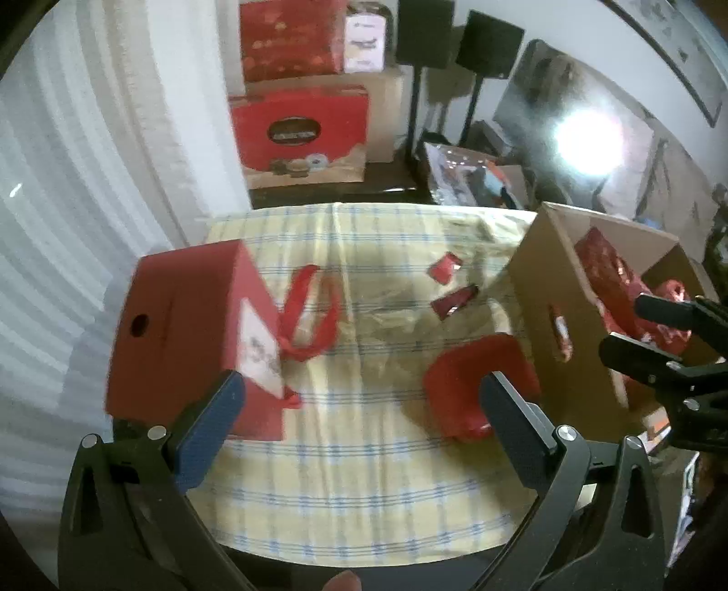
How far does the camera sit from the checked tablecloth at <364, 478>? ~195mm
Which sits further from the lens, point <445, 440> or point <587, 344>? point <445, 440>
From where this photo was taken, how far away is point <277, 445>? ~205mm
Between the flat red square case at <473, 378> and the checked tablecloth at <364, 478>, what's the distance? ~119mm
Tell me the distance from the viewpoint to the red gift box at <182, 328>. ~137mm
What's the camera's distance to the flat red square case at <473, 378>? ~186mm
